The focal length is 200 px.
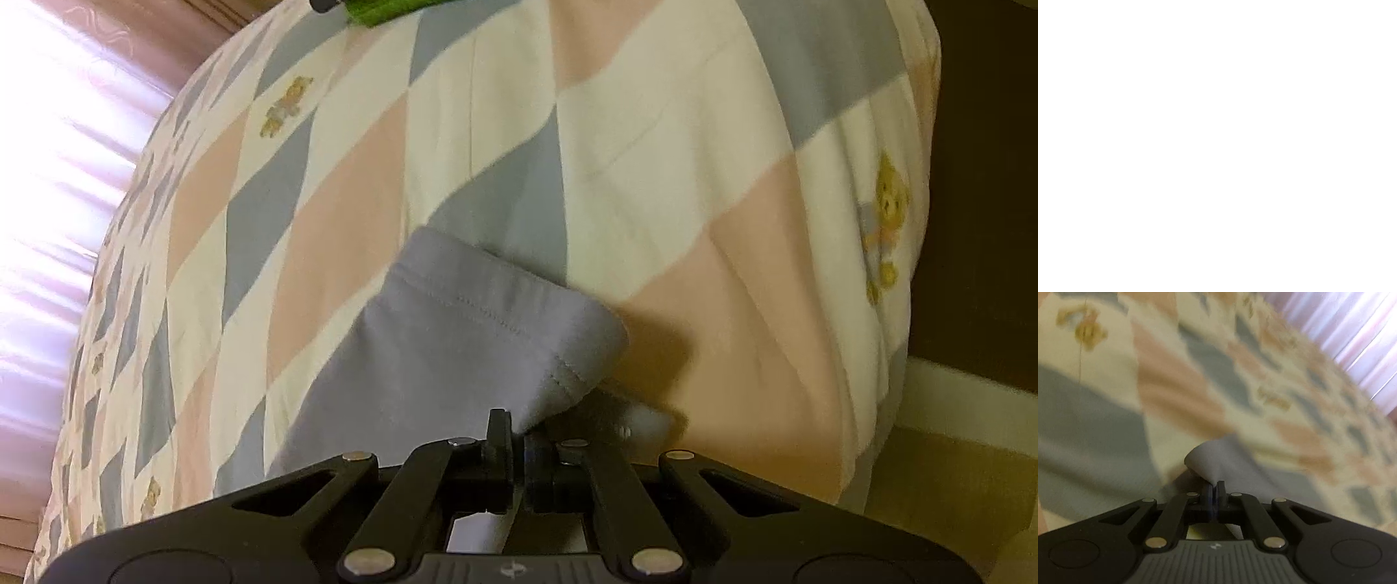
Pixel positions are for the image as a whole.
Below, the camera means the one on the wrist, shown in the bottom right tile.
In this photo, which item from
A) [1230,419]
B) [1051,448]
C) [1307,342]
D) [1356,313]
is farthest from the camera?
[1356,313]

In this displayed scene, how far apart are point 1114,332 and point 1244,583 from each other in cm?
23.4

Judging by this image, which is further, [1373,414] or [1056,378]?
[1373,414]

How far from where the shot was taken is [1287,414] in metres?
0.390

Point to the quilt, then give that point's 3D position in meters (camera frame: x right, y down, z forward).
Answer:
(1097,385), at (-0.107, -0.047, 0.153)

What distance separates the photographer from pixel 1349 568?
0.041 metres

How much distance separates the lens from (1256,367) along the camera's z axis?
45.2cm

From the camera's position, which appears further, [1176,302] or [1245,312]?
[1245,312]

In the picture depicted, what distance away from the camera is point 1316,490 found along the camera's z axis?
0.309m

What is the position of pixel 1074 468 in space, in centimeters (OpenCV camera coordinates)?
(-11.3, 2.4, 12.9)

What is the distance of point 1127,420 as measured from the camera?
169 mm

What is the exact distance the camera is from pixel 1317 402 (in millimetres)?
530

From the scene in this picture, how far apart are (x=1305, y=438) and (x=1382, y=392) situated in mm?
1799

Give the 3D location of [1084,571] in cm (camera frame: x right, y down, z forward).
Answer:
(-3.9, 3.9, 4.0)

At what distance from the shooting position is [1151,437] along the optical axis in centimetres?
18.4

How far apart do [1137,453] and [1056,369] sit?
0.359 feet

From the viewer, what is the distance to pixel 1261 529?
67 millimetres

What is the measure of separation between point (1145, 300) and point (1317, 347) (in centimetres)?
103.7
